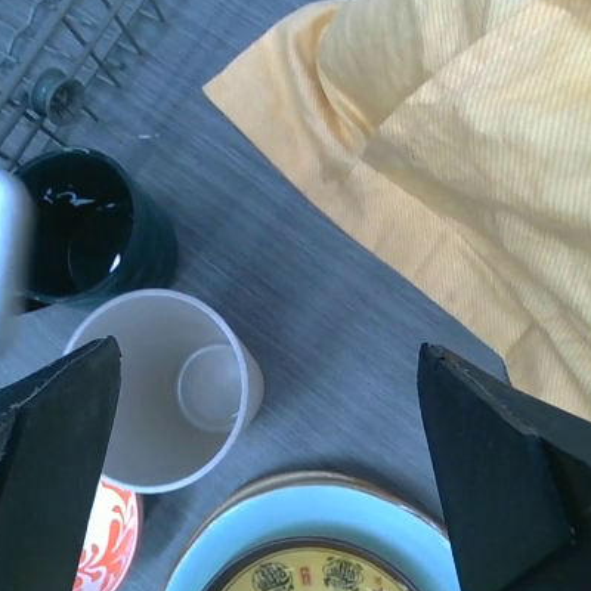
The yellow-and-dark patterned plate at (311, 590) sits 230 millimeters from the gripper's fingertips.
